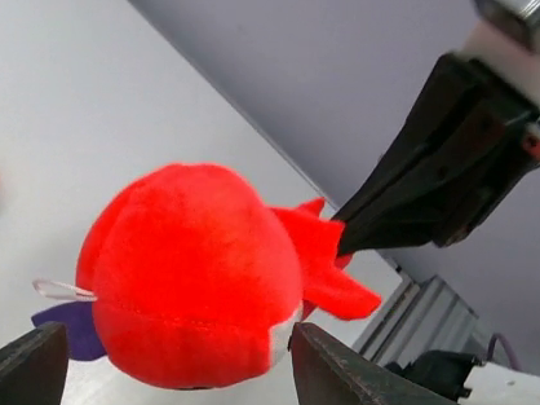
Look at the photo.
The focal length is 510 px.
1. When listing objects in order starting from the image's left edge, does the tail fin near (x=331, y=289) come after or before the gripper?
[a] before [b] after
b
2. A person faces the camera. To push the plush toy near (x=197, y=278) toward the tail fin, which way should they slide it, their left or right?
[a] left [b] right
a
